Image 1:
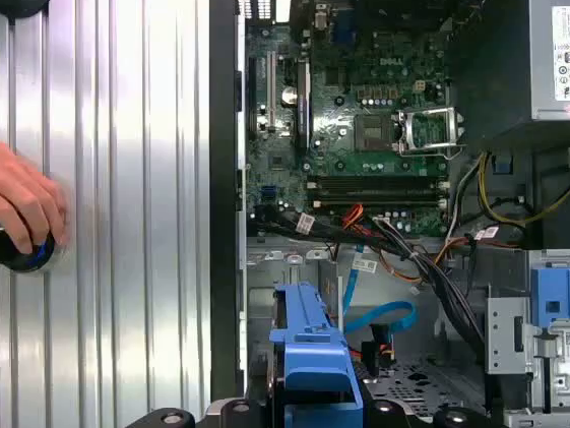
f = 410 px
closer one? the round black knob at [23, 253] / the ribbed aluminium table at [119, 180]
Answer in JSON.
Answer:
{"estimate": "round black knob"}
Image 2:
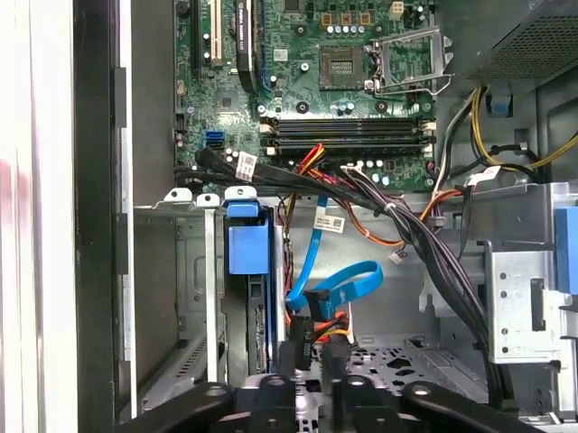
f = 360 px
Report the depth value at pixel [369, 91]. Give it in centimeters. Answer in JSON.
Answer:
{"estimate_cm": 34.1}
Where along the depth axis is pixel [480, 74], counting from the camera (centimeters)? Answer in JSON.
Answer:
{"estimate_cm": 30.6}
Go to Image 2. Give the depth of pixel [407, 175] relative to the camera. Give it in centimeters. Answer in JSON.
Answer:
{"estimate_cm": 34.1}
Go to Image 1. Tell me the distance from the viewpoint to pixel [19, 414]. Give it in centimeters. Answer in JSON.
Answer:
{"estimate_cm": 46.3}
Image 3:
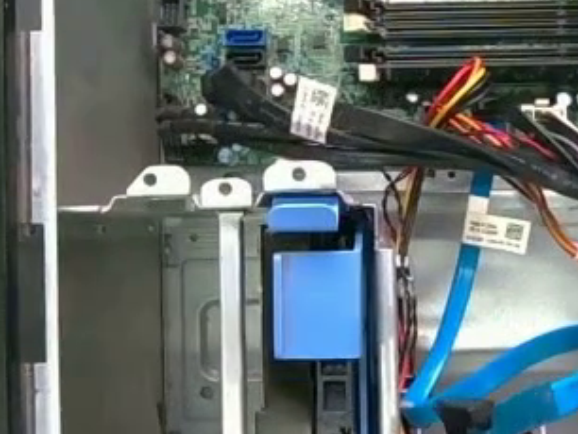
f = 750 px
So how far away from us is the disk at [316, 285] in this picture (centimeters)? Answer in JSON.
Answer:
{"estimate_cm": 18.4}
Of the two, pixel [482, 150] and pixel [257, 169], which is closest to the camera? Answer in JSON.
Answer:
{"estimate": "pixel [482, 150]"}
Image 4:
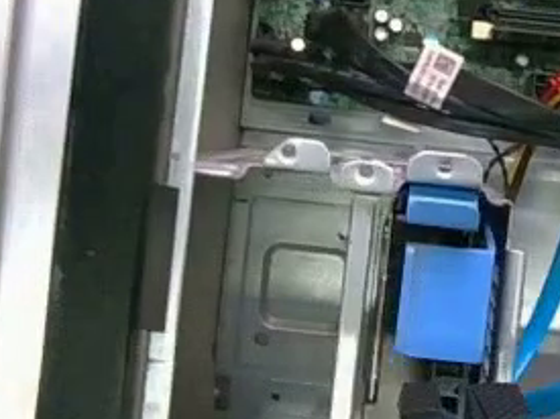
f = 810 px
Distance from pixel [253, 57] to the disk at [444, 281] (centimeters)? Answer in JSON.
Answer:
{"estimate_cm": 16.0}
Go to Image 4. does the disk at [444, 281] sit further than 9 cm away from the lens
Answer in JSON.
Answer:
{"estimate": true}
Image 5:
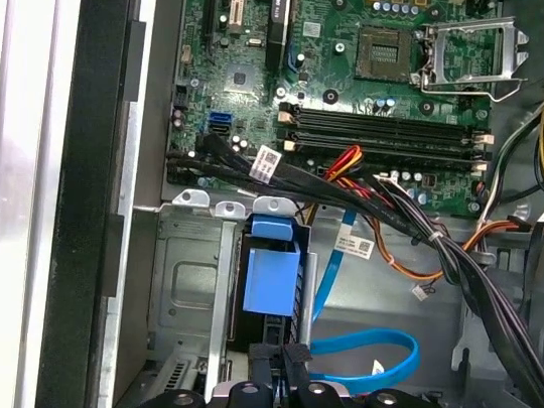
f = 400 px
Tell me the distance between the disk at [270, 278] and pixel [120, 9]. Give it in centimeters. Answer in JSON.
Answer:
{"estimate_cm": 12.1}
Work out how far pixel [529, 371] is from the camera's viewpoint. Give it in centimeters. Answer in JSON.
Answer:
{"estimate_cm": 20.2}
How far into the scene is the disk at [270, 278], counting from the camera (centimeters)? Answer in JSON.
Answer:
{"estimate_cm": 16.7}
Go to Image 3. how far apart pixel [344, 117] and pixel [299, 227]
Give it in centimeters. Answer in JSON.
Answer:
{"estimate_cm": 7.9}
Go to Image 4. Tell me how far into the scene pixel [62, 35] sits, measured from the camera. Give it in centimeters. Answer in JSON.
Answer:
{"estimate_cm": 36.5}
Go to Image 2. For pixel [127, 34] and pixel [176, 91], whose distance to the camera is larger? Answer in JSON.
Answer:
{"estimate": "pixel [176, 91]"}
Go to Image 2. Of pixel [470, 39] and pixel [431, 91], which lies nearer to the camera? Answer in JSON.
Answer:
{"estimate": "pixel [470, 39]"}
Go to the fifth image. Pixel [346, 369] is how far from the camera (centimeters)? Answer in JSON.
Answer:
{"estimate_cm": 32.3}
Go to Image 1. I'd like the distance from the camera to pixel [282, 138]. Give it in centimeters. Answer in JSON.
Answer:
{"estimate_cm": 46.7}
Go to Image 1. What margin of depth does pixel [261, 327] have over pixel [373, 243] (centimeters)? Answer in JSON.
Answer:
{"estimate_cm": 6.2}
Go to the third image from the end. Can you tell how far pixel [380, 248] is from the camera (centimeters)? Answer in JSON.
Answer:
{"estimate_cm": 19.5}
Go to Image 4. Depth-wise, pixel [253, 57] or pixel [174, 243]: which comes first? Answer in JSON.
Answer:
{"estimate": "pixel [174, 243]"}
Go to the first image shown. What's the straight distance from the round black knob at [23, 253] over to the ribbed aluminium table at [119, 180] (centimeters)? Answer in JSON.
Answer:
{"estimate_cm": 12.8}
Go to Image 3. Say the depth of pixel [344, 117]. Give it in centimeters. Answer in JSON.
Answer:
{"estimate_cm": 25.0}
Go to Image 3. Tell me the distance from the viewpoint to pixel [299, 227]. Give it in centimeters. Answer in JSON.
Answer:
{"estimate_cm": 18.1}
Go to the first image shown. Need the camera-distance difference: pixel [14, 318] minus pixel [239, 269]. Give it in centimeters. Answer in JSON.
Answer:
{"estimate_cm": 16.5}
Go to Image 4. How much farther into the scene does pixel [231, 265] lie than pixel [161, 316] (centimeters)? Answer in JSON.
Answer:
{"estimate_cm": 16.8}
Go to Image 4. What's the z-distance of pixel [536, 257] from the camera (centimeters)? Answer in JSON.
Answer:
{"estimate_cm": 33.4}
